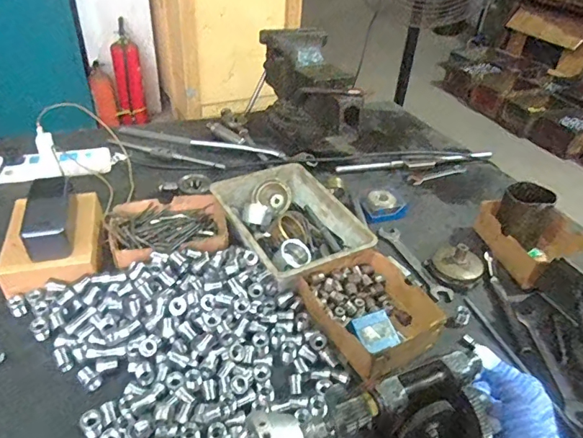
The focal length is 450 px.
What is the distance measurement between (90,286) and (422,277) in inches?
19.14

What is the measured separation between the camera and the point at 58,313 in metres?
0.584

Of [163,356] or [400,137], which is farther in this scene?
[400,137]

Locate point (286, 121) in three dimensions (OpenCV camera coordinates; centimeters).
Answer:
(-1.1, -23.4, 107.1)

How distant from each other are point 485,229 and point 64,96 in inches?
80.70

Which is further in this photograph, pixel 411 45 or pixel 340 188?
pixel 411 45

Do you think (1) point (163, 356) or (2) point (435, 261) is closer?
(1) point (163, 356)

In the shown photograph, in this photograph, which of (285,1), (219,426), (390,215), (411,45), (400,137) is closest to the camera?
(219,426)

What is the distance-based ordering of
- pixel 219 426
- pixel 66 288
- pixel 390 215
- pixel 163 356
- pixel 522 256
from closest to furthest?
pixel 219 426, pixel 163 356, pixel 66 288, pixel 522 256, pixel 390 215

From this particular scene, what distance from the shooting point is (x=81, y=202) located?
69.4cm

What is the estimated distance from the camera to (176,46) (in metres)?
2.111

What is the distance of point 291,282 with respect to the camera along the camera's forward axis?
0.630m

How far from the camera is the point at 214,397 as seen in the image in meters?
0.501

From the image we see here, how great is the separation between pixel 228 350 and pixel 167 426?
0.113 metres

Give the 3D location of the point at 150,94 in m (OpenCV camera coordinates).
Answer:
(-0.763, -0.674, 2.412)

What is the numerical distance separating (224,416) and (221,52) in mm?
1936

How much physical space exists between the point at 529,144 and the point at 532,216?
201.4cm

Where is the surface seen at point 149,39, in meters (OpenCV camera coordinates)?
(-0.716, -0.904, 2.252)

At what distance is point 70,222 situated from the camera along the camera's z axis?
0.631 m

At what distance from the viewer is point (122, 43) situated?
218.0 centimetres

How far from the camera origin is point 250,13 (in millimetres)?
2058

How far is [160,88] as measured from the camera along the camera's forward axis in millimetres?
2443

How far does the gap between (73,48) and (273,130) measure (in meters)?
1.521
